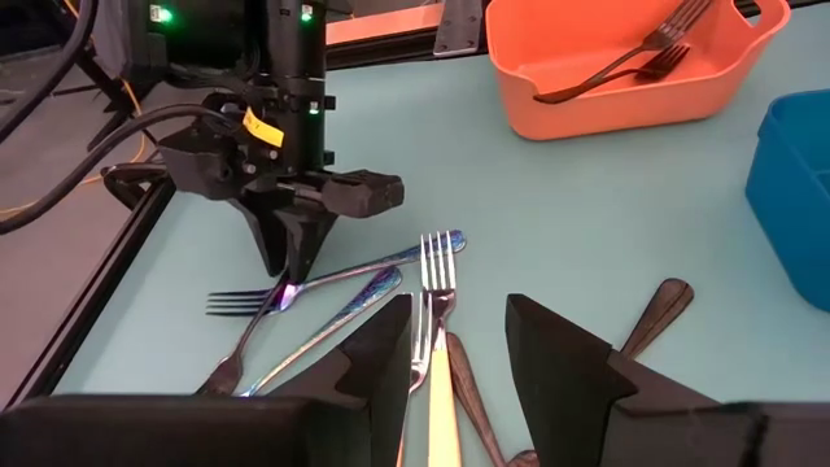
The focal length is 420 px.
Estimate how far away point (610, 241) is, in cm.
29.9
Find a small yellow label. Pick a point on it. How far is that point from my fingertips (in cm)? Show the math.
Where the fingertips would meet: pixel (457, 311), depth ≈ 11.0 cm
Small yellow label: pixel (263, 131), depth ≈ 25.6 cm
Ahead = object depth - fingertip depth = 25.6 - 11.0 = 14.6 cm
Right of the fingertips ≈ -10.5 cm
Down from the fingertips ≈ -8.4 cm
Distance = √(ahead² + right² + down²) = √(14.6² + (-10.5)² + (-8.4)²) = 19.8 cm
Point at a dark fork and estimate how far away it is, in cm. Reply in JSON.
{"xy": [662, 65], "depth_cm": 38.8}
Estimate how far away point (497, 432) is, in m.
0.241
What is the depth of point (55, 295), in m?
1.690
